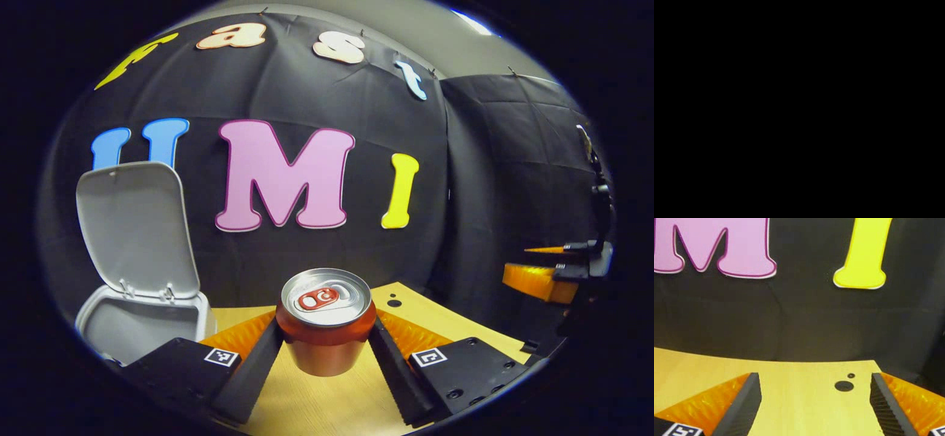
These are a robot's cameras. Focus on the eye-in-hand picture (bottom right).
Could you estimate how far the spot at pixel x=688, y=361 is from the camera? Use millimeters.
The camera is 709 millimeters from the spot at pixel x=688, y=361.
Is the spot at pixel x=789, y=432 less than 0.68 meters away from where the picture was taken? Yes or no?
Yes.
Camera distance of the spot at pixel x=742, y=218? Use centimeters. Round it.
52 centimeters.
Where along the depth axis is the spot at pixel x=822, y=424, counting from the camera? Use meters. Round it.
It's roughly 0.55 meters from the lens.
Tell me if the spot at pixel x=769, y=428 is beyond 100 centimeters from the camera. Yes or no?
No.
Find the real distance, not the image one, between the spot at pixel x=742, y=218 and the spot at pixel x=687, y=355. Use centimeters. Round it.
It comes to 54 centimeters.
